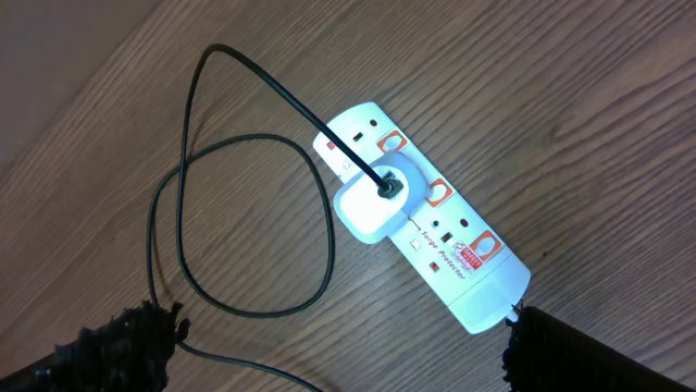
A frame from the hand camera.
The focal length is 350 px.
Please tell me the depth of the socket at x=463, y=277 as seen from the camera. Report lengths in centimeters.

Its depth is about 26.7 centimeters.

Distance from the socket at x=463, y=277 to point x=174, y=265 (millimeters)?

It comes to 288 millimeters.

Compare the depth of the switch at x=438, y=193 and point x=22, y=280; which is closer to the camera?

The switch at x=438, y=193.

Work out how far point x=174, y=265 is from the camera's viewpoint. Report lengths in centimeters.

Roughly 36.9 centimeters from the viewpoint.

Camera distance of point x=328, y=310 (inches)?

Roughly 12.7 inches.

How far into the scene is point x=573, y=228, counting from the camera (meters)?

Close to 0.273 meters.

